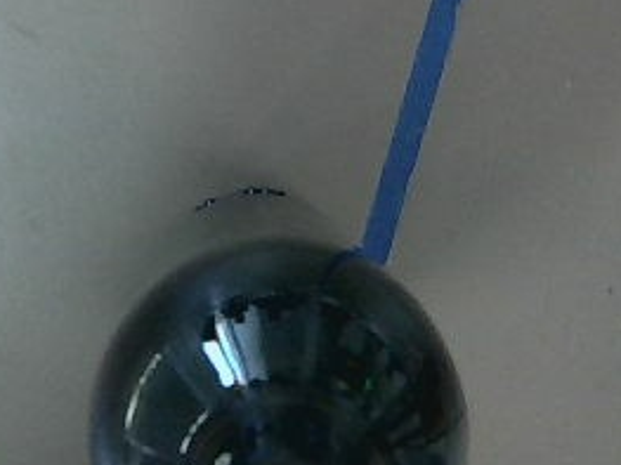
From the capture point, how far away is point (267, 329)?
0.197 metres

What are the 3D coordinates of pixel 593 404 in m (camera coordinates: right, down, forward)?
(0.094, 0.057, 0.385)

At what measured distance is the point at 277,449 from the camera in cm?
16.6

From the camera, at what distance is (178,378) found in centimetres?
19.6

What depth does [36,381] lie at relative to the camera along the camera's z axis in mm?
370

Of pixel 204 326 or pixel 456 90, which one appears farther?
pixel 456 90

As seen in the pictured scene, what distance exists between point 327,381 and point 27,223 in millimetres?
195

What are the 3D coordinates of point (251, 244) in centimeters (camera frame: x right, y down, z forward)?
(-1.2, 0.2, 21.9)

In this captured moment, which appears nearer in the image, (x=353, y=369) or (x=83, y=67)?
(x=353, y=369)

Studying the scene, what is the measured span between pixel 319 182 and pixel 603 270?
9.8 centimetres

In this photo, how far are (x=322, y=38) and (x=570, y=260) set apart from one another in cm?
11.0

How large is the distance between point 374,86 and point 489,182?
50 millimetres

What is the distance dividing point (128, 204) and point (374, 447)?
192 millimetres

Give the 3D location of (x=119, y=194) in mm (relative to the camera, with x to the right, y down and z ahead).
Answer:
(-63, -12, 358)

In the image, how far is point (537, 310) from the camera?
377 mm

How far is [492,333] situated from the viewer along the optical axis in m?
0.378

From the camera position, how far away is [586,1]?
35.6 cm

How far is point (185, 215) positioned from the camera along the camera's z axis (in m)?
0.361

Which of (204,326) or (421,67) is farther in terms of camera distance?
(421,67)

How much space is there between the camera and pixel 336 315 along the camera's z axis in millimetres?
201

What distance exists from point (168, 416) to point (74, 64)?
0.605 feet
